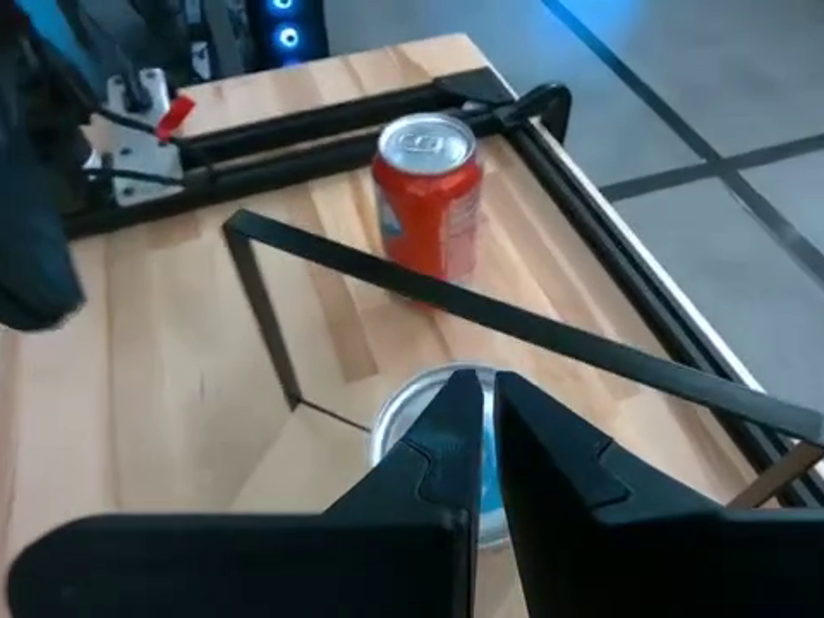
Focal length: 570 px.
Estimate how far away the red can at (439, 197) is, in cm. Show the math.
True span ≈ 5.9 cm
Edges: (376, 197), (478, 197)
Span in pixels = 478 - 376 = 102 px
Distance from the camera = focal length * true span / span in pixels = 570 * 5.9 / 102 = 33.0 cm
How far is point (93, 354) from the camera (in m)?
0.377
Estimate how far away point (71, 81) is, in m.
0.376
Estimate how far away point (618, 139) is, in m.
1.913
